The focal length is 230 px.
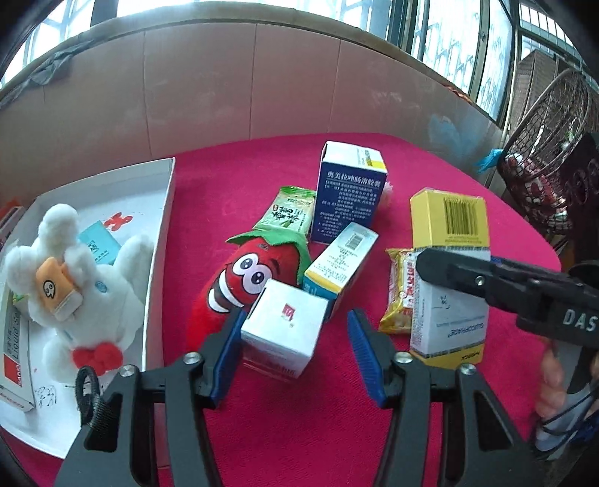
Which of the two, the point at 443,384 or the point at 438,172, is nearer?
the point at 443,384

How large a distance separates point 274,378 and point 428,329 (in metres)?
0.092

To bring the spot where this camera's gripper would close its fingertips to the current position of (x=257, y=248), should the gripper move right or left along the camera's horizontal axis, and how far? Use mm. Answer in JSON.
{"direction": "left", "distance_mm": 23}

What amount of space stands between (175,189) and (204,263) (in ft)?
0.480

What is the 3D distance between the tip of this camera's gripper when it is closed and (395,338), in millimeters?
74

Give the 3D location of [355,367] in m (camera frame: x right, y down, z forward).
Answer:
(0.036, 0.072, 0.127)

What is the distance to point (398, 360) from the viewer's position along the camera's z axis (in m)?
0.071

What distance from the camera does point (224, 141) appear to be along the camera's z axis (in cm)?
38.9

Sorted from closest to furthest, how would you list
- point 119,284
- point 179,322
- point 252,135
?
point 119,284 → point 179,322 → point 252,135

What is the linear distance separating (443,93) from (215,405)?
3.344 ft

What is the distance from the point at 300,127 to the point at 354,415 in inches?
19.83

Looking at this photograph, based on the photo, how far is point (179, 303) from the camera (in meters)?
0.148

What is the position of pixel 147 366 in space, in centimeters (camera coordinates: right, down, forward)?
(-7.0, 5.3, 8.1)

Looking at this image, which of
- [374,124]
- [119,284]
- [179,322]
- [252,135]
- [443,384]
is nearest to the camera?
[443,384]

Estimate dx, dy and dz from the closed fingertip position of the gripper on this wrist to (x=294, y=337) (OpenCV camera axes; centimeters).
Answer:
(-0.1, 0.0, -4.0)

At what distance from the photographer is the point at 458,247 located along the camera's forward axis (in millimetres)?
110

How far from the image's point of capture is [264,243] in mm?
135

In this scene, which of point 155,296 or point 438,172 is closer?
point 155,296

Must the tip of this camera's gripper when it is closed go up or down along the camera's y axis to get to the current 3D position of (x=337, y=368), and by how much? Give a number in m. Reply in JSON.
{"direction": "down", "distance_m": 0.036}

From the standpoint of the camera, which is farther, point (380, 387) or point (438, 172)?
point (438, 172)

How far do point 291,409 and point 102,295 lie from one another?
123 millimetres

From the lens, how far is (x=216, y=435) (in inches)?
3.51

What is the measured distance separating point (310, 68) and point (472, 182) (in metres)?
0.453

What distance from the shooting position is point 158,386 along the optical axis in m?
0.060

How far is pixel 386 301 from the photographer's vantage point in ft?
0.546

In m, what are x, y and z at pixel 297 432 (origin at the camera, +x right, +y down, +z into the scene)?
(0.000, 0.097, 0.096)

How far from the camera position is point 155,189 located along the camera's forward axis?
0.249 metres
